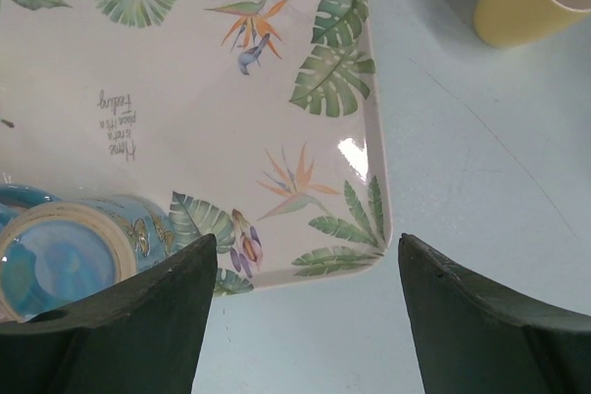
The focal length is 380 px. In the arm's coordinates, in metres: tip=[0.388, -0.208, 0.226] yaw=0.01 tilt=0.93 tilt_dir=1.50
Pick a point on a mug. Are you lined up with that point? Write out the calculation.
Mug: at (64, 251)
Going straight down, the gripper lands at: (285, 226)
Gap right in the image ≈ -0.134 m
Gap up in the image ≈ -0.010 m
Image right, in the arm's axes = (cos(yaw), sin(yaw)) = (cos(0.01), sin(0.01)) = (1.000, 0.010)
Image up, in the arm's axes = (-sin(yaw), cos(yaw)) = (-0.010, 1.000)
Move = gap right × image right + gap up × image up = -0.134 × (1.000, 0.010) + (-0.010) × (-0.010, 1.000) = (-0.134, -0.011) m
New position = tip + move = (0.388, -0.208) + (-0.134, -0.011) = (0.254, -0.219) m
Length of the move = √((-0.134)² + (-0.011)²) = 0.134 m
Lined up (within 0.02 m)? 0.134 ≥ 0.02, so no
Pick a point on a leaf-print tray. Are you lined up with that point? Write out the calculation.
Leaf-print tray: at (203, 87)
Going straight down, the gripper lands at: (285, 226)
Gap right in the image ≈ -0.075 m
Gap up in the image ≈ 0.125 m
Image right, in the arm's axes = (cos(yaw), sin(yaw)) = (cos(0.01), sin(0.01)) = (1.000, 0.010)
Image up, in the arm's axes = (-sin(yaw), cos(yaw)) = (-0.010, 1.000)
Move = gap right × image right + gap up × image up = -0.075 × (1.000, 0.010) + 0.125 × (-0.010, 1.000) = (-0.076, 0.124) m
New position = tip + move = (0.388, -0.208) + (-0.076, 0.124) = (0.312, -0.084) m
Length of the move = √((-0.076)² + 0.124²) = 0.145 m
Lined up (within 0.02 m)? 0.145 ≥ 0.02, so no
